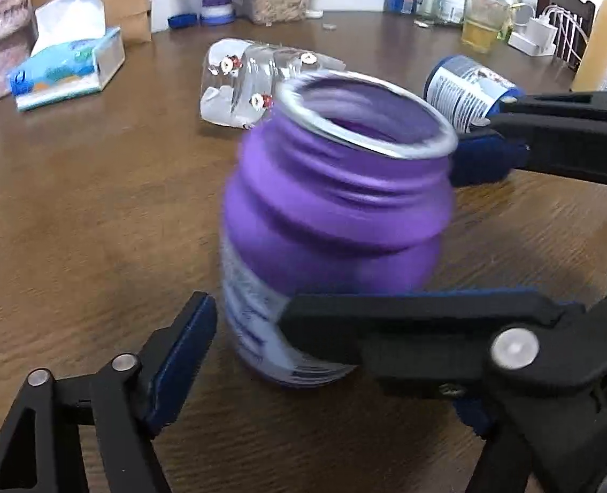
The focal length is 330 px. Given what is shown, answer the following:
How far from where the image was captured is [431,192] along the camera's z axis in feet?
0.226

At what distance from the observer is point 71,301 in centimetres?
14.2

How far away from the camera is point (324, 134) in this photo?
0.059 metres

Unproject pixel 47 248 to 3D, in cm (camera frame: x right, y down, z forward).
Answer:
(-16.1, 0.7, 16.1)

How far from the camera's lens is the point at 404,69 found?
341 millimetres

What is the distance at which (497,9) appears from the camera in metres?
0.375

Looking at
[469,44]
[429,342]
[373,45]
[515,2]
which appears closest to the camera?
[429,342]

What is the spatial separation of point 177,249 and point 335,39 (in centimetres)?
39.2

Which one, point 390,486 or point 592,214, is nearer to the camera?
point 390,486

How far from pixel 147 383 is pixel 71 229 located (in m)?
0.158

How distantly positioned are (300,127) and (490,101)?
0.198m

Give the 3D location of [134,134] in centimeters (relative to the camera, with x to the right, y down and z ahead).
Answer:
(-14.1, -8.8, 23.5)

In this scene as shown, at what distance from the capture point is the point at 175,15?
1.472ft

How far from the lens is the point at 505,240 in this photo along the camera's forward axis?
0.179 meters

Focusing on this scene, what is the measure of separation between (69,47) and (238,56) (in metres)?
0.257

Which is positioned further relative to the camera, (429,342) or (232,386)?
(232,386)

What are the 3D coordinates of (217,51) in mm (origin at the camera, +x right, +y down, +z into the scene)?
(-58, -126, 184)

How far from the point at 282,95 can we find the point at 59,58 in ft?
1.191

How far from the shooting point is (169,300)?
0.149 meters

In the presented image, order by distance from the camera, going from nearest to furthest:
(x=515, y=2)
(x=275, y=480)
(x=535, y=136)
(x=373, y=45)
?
(x=535, y=136)
(x=275, y=480)
(x=373, y=45)
(x=515, y=2)

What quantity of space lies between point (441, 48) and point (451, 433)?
52.3 centimetres

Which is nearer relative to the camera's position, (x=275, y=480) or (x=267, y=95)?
(x=275, y=480)

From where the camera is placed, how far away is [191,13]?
456 mm
